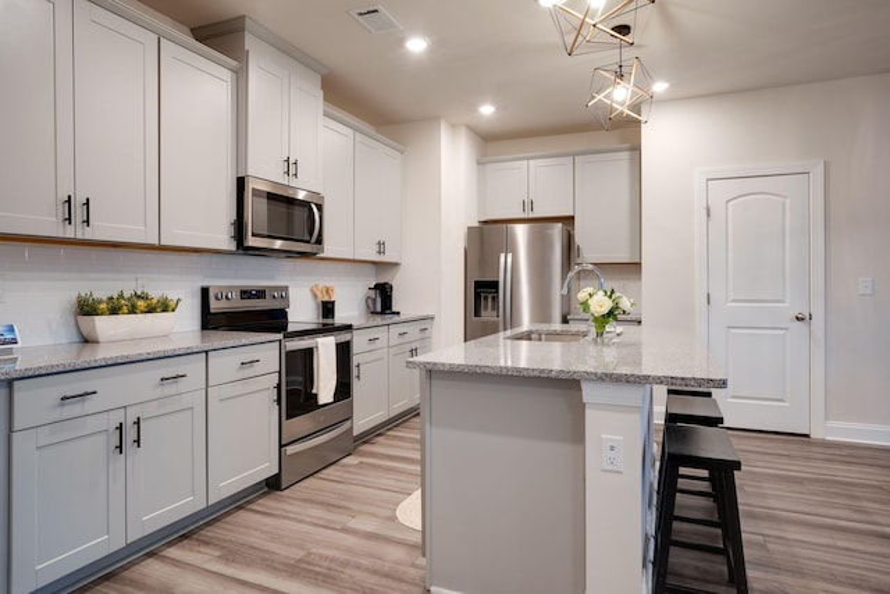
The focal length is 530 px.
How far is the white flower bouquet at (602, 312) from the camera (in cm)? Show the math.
Opposite edges: (578, 304), (634, 304)
True size ≈ 25.5 cm
Size in the image = 634 - 578 = 56 px
Distance = focal length × true size / size in the image = 530 × 25.5 / 56 = 241.3 cm
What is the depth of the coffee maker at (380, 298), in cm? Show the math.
Opposite edges: (368, 287), (398, 312)
True size ≈ 35.4 cm
Size in the image = √((398 - 368)² + (312 - 287)²) = 39 px
Distance = focal length × true size / size in the image = 530 × 35.4 / 39 = 481.1 cm
